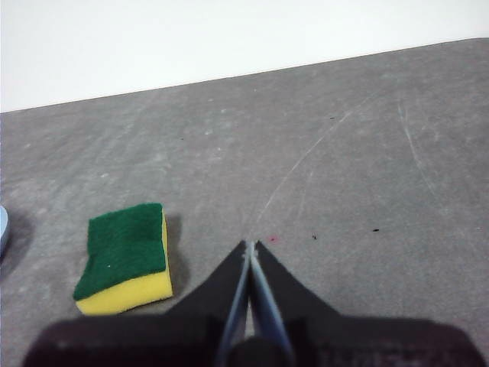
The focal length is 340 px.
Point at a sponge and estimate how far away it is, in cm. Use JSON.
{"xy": [126, 274], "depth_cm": 25.6}
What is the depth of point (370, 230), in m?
0.302
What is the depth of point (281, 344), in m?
0.077
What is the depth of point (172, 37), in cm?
70.6
